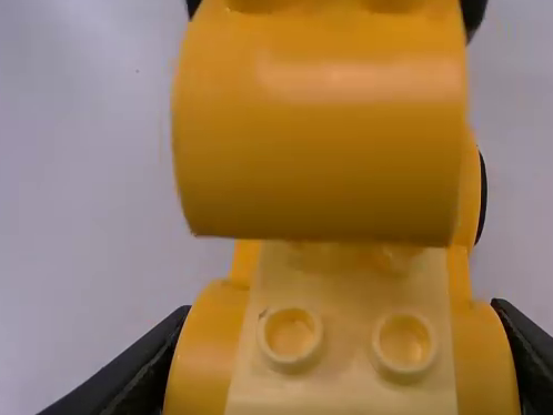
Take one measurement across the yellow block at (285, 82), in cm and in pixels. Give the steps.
True size ≈ 3.0 cm
Endpoints: (176, 82), (465, 82)
Size in the image = 465 - 176 = 289 px
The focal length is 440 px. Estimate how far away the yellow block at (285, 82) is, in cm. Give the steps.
Depth = focal length * true size / size in the image = 440 * 3.0 / 289 = 4.6 cm
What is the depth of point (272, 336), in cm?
6.2
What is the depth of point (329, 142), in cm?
4.4
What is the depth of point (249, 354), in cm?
6.2
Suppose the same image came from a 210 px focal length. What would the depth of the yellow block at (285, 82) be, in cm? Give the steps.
Depth = focal length * true size / size in the image = 210 * 3.0 / 289 = 2.2 cm
